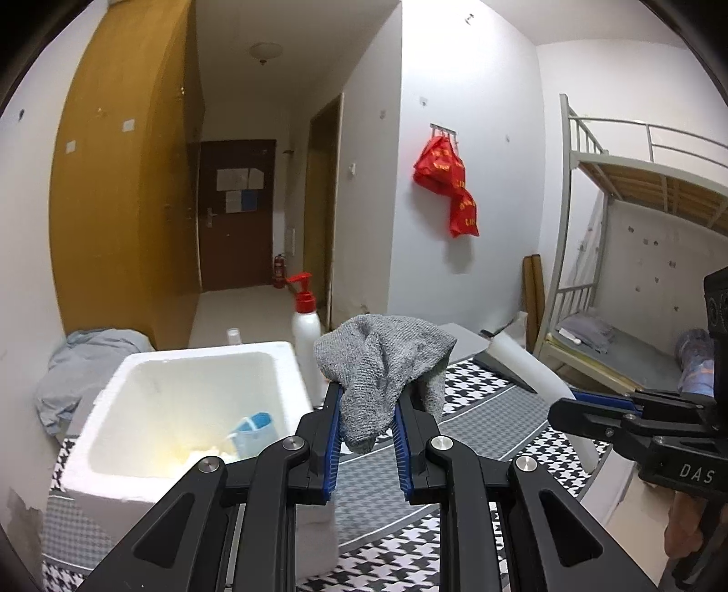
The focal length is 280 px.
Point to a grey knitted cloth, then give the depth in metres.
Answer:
(380, 364), 0.112 metres

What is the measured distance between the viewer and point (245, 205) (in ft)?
10.70

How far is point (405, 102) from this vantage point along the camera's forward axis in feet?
3.85

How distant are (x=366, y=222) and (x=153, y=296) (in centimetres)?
132.0

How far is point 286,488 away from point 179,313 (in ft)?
7.52

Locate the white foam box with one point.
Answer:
(114, 401)

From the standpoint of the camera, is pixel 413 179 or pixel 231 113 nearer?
pixel 413 179

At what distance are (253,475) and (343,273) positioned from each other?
2.01 m

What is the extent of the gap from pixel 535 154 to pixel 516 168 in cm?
39.5

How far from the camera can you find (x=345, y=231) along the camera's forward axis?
1.94 m

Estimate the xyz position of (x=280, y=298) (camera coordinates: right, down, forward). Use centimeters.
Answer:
(-103.2, -22.7, 329.1)

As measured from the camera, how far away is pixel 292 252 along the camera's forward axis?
330.1cm

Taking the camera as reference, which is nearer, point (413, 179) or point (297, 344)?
point (297, 344)

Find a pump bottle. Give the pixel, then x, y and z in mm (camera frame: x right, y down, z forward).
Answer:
(306, 337), at (-81, 28, 374)

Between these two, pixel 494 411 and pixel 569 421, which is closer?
pixel 569 421

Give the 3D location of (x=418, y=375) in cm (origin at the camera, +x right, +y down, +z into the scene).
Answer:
(2.2, 2.5, 11.4)

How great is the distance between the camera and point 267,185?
129.85 inches

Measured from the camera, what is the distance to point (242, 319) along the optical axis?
103.66 inches

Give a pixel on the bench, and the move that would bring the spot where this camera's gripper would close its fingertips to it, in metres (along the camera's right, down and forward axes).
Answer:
(492,410), offset (0.210, 0.121, 0.286)

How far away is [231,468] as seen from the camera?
7.0 cm

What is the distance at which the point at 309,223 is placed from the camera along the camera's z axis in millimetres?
2716
